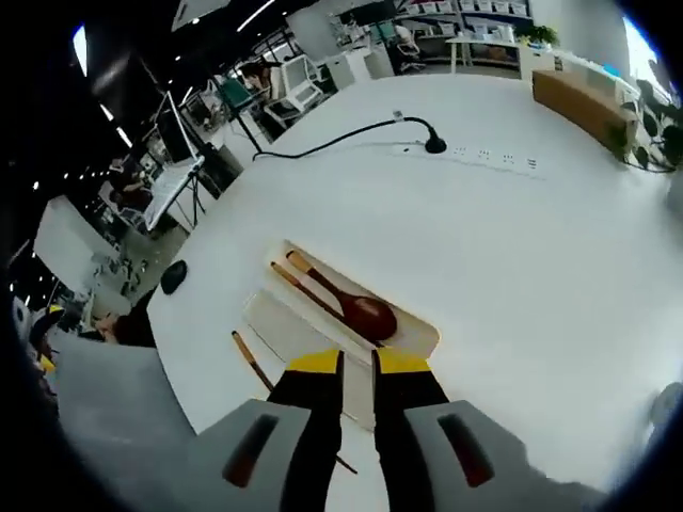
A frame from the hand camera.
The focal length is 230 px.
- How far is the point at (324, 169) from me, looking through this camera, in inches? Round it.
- 17 inches.
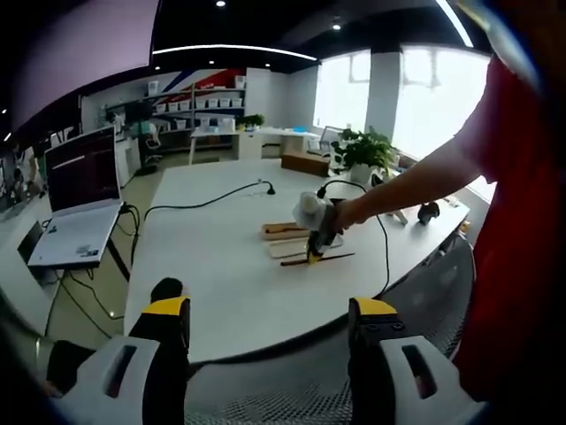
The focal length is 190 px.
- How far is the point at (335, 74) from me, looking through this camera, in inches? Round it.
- 127 inches.
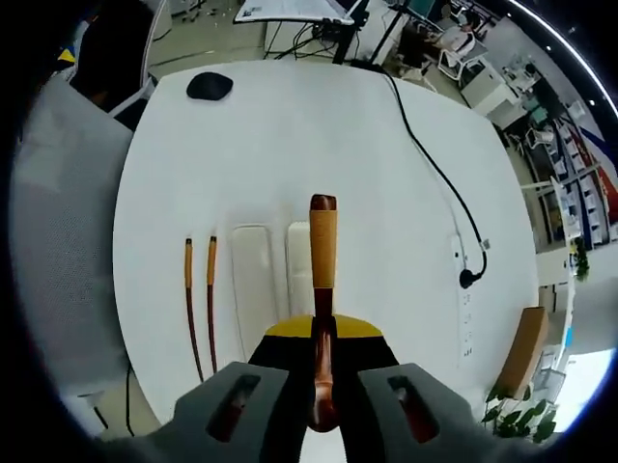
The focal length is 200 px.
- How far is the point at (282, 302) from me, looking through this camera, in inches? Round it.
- 9 inches.
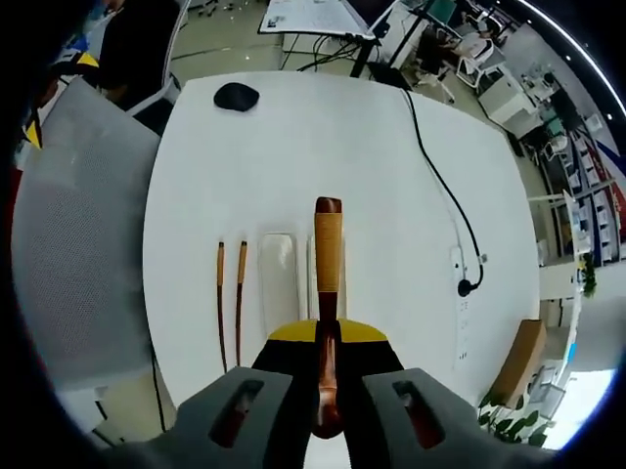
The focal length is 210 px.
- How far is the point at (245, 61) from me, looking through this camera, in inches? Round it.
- 52 inches.
